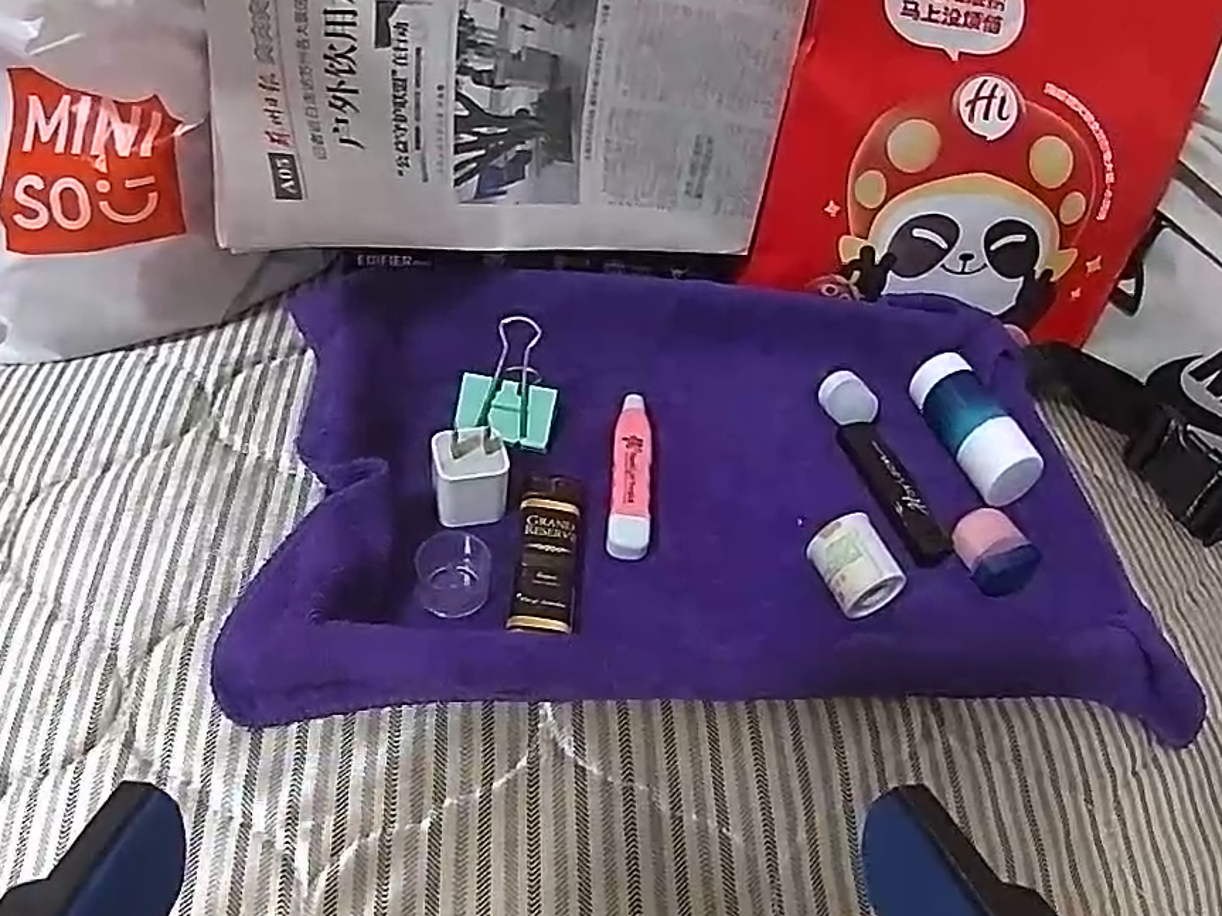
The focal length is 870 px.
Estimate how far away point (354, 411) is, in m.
0.34
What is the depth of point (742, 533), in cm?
35.1
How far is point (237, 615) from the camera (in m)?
0.28
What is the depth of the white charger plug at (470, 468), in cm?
33.4
